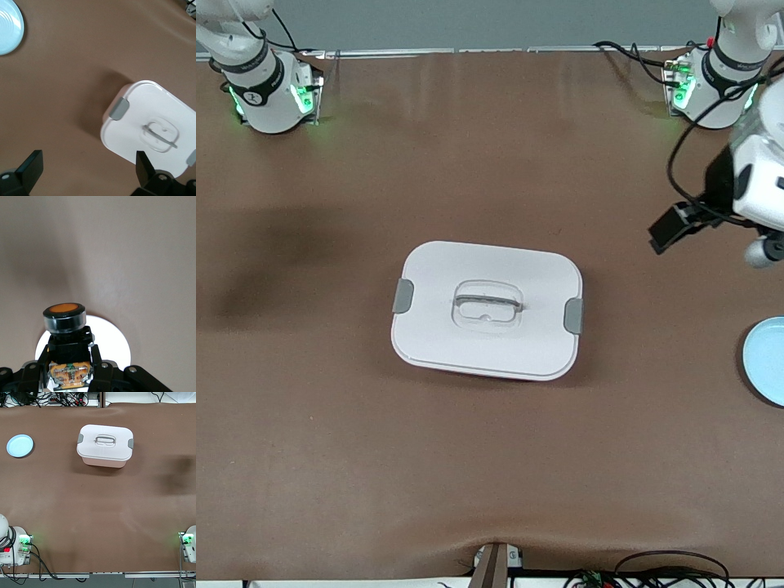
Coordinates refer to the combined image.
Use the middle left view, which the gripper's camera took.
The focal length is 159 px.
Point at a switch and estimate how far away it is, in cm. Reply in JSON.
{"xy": [64, 318], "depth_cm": 12.1}
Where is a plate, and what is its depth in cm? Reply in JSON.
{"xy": [116, 344], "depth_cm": 30.5}
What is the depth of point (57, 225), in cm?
27.4
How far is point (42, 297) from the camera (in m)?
0.30
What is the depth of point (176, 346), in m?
0.31
